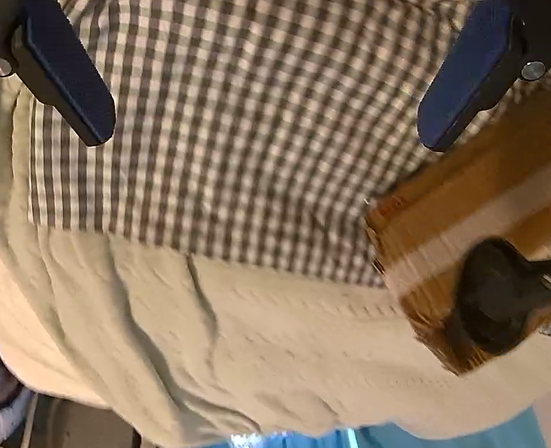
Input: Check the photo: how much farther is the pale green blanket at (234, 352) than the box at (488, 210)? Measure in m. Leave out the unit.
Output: 0.264
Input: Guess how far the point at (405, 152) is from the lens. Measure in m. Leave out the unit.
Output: 0.355
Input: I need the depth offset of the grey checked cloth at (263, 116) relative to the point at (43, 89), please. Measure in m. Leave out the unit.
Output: 0.267
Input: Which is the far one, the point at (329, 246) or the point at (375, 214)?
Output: point at (329, 246)
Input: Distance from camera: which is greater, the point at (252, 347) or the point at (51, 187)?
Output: point at (252, 347)
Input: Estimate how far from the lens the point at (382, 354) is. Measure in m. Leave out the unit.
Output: 0.577
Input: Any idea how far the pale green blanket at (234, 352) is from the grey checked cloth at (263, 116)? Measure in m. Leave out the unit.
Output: 0.363
